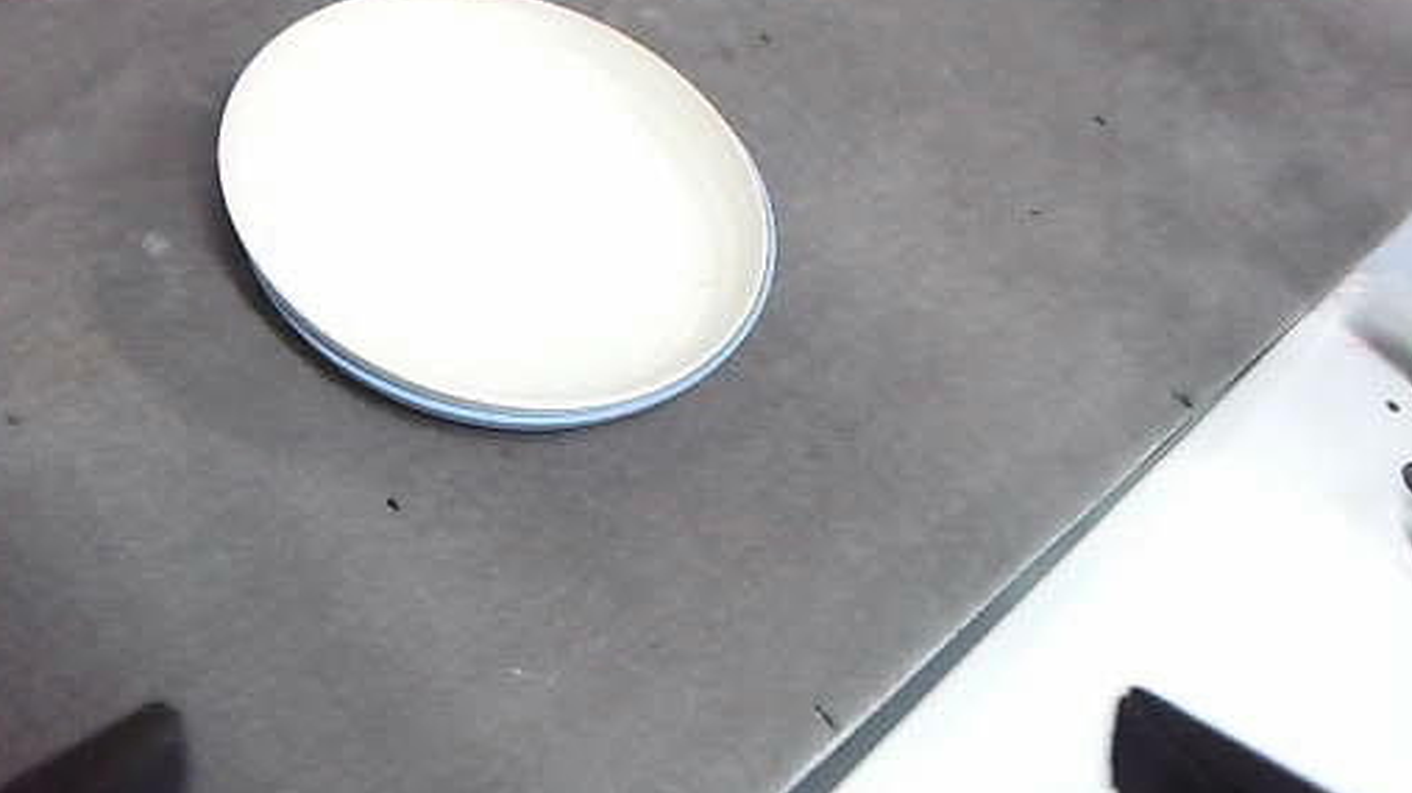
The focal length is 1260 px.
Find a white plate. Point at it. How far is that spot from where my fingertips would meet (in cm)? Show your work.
Where the fingertips would meet: pixel (663, 729), depth ≈ 12.3 cm
White plate: pixel (494, 204), depth ≈ 48.8 cm
Ahead = object depth - fingertip depth = 48.8 - 12.3 = 36.5 cm
Right of the fingertips ≈ -6.3 cm
Down from the fingertips ≈ -11.6 cm
Straight-line distance = √(ahead² + right² + down²) = √(36.5² + (-6.3)² + (-11.6)²) = 38.8 cm
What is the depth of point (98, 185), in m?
0.468
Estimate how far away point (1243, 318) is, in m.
0.548
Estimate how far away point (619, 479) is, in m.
0.444
